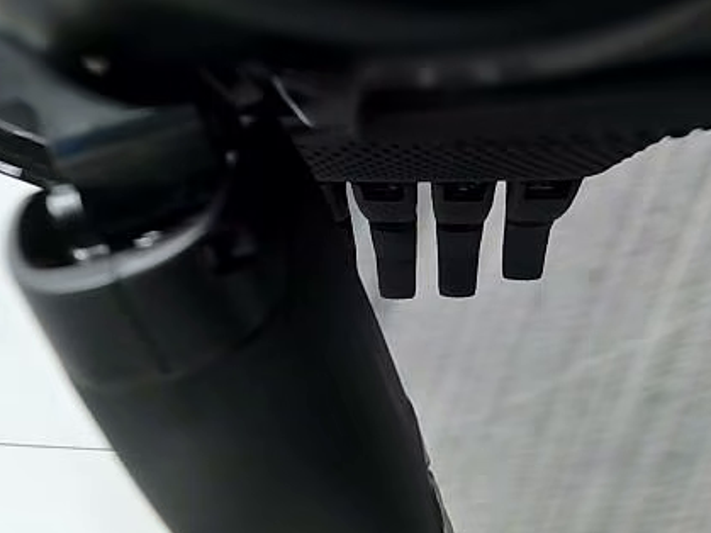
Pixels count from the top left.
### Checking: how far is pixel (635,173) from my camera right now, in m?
~0.670 m

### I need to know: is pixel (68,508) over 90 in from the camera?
No

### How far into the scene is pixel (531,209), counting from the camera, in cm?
~12.0 cm

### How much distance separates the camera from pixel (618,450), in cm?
~57.0 cm

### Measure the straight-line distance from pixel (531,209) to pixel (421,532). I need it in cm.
~7.9 cm

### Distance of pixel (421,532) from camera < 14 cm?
Yes

